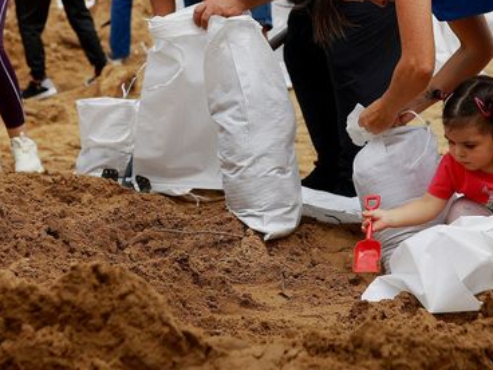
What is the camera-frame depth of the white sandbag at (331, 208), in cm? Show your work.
Edge pixels: (301, 202), (361, 213)
Real size across the line of sight ≈ 23.7 cm
Size in pixels = √((361 − 301)² + (213 − 202)²) = 61 px
Focal length ≈ 970 px
Distance from the camera = focal length × real size ÷ size in pixels = 970 × 23.7 ÷ 61 = 376.9 cm
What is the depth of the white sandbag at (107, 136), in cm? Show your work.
Edge pixels: (99, 97), (99, 176)
Real size across the line of sight ≈ 35.1 cm
Size in pixels = 176 − 97 = 79 px
Distance from the camera = focal length × real size ÷ size in pixels = 970 × 35.1 ÷ 79 = 431.0 cm
